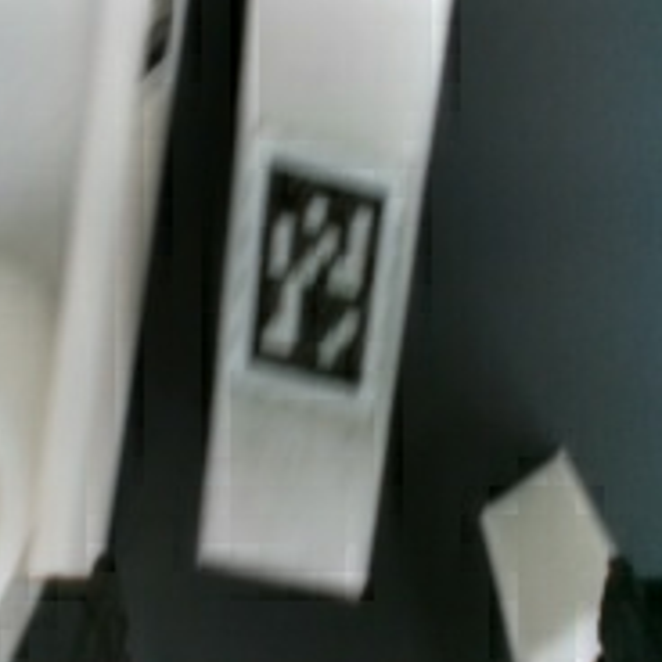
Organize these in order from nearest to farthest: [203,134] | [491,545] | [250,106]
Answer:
[250,106] → [203,134] → [491,545]

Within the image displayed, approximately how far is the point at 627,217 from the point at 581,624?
53 millimetres

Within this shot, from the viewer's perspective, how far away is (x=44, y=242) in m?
0.120

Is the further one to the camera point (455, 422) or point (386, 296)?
point (455, 422)

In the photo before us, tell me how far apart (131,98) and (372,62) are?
38 millimetres

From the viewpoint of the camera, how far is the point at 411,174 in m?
0.096

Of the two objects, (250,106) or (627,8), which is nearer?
(250,106)

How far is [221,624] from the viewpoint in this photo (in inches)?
5.63

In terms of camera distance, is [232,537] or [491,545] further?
[491,545]

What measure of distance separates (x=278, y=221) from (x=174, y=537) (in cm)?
6.4

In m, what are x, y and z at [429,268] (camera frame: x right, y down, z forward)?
(0.022, -0.008, 0.129)

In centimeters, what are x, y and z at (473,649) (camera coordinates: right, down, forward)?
(3.7, 4.6, 14.9)

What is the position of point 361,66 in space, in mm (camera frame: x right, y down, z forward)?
(5, -24, 92)

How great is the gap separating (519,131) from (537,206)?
11mm

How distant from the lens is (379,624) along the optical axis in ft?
0.479

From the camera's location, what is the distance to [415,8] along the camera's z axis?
0.299 ft

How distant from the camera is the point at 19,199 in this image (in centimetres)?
11.8

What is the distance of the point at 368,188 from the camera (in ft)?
0.314

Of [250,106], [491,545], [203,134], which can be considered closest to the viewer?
[250,106]

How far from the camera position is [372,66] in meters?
0.092

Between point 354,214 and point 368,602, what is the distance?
0.228 feet

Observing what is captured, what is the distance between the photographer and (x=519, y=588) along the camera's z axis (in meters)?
0.126
